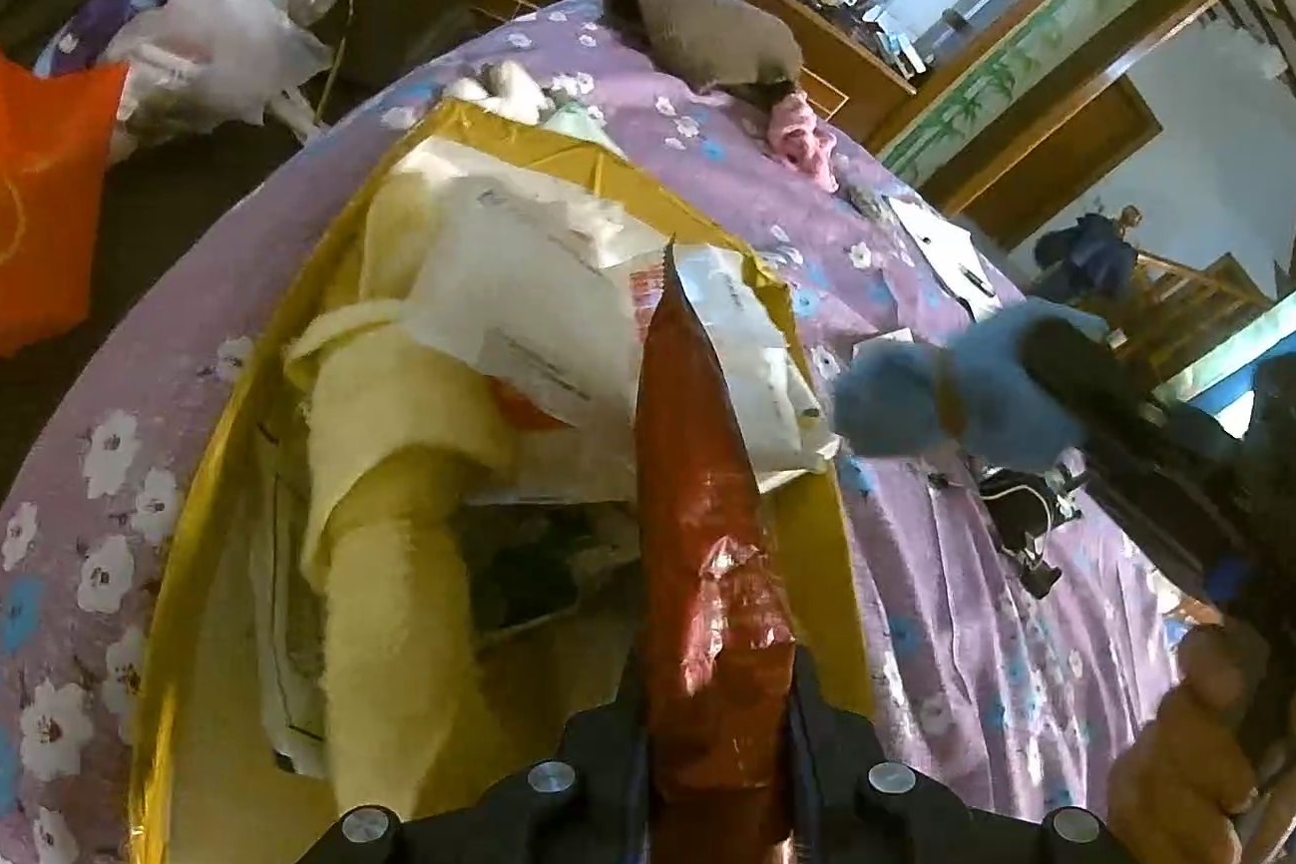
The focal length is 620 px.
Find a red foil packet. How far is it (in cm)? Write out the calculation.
Pixel: (720, 637)
Opposite edges: (647, 697), (787, 691)
Size in pixels = √((787 − 647)² + (697 − 691)²) = 140 px
Actual size ≈ 2.2 cm
Distance = focal length × actual size / size in pixels = 620 × 2.2 / 140 = 9.7 cm
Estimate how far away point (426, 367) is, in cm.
11.3
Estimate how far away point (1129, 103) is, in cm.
301.0
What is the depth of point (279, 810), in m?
0.099
